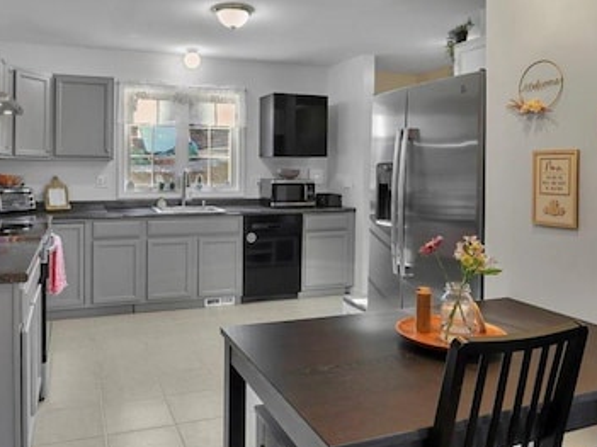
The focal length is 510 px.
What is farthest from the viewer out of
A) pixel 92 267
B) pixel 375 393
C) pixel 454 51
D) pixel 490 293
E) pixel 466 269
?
pixel 92 267

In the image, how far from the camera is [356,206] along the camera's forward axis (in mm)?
5391

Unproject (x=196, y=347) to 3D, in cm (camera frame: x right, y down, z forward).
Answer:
(-76, 91, 380)

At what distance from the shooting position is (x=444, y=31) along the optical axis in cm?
428

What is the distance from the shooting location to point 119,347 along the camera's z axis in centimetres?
374

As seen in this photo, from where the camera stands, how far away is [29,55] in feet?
14.8

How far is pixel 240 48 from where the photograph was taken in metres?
4.81

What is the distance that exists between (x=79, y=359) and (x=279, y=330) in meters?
2.34

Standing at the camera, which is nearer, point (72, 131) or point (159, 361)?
point (159, 361)

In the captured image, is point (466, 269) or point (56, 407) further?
point (56, 407)

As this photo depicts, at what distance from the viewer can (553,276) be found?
229 cm

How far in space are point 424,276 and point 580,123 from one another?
126 cm

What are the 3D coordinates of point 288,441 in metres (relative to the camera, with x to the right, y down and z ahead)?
(-0.04, 0.65, 1.61)

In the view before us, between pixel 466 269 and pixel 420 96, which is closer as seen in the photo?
pixel 466 269

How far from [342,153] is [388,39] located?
1.42 meters

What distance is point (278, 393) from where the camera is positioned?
1303 millimetres

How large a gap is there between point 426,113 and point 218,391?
204cm

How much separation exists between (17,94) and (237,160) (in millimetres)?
2289

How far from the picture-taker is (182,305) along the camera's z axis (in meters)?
4.78

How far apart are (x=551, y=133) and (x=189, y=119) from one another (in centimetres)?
387

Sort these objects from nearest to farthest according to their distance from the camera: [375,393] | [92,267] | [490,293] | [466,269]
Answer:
[375,393] < [466,269] < [490,293] < [92,267]

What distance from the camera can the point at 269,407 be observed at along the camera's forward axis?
1.37 m

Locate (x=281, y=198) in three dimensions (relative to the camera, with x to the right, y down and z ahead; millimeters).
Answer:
(-194, -277, 5389)
